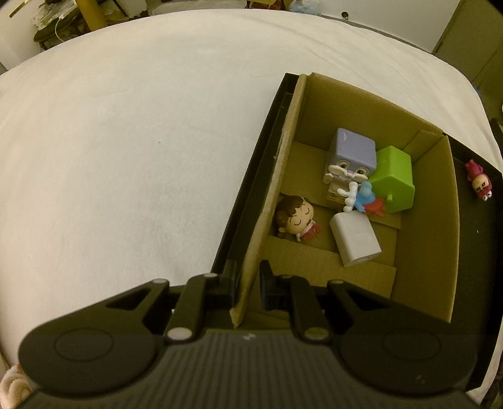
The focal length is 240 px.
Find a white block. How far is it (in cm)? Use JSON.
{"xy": [351, 229], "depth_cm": 17.8}
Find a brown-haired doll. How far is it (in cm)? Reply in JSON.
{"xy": [294, 210], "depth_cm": 18.1}
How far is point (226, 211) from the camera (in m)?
0.219
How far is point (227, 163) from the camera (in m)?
0.236
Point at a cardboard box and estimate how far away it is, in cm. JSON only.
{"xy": [414, 271], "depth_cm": 15.5}
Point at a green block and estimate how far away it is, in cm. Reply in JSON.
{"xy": [392, 179], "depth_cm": 17.0}
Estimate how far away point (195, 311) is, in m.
0.068
